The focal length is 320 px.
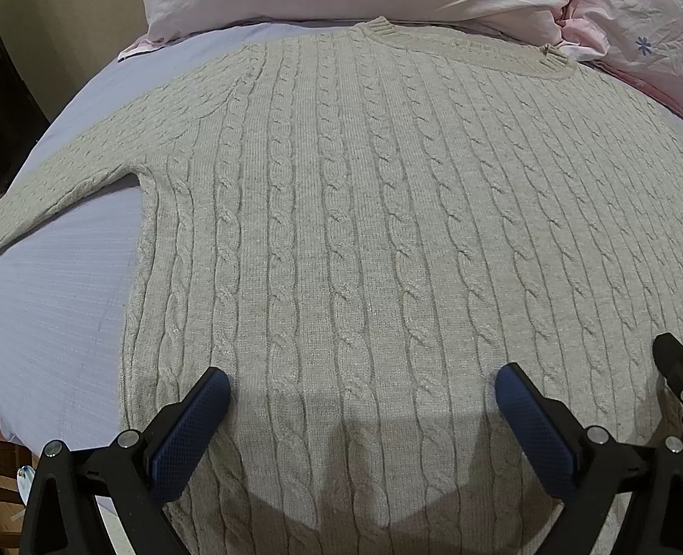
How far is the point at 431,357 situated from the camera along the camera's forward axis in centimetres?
11.3

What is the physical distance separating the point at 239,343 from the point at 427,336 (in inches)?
2.85

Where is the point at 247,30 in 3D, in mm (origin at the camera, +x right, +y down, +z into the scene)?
(-103, -256, 250)

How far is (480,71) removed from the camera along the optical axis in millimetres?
196

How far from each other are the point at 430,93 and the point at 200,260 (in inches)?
6.78

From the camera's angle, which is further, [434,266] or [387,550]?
[434,266]

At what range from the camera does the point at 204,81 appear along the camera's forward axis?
208 mm

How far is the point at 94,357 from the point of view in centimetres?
12.1

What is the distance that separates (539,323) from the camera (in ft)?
0.376

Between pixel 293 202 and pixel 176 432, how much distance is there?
0.109 m

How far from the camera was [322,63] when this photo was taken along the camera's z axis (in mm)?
204

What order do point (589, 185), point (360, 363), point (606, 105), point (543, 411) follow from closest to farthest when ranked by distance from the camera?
point (543, 411), point (360, 363), point (589, 185), point (606, 105)

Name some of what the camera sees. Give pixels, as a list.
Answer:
- pale lilac bedsheet [48, 304]
- beige cable-knit sweater [390, 226]

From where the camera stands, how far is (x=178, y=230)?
0.469 ft

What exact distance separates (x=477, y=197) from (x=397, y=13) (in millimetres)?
235

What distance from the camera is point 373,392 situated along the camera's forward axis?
109 mm

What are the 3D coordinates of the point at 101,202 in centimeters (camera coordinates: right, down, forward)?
(-16.1, -5.0, 16.5)

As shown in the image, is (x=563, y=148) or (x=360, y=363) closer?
(x=360, y=363)
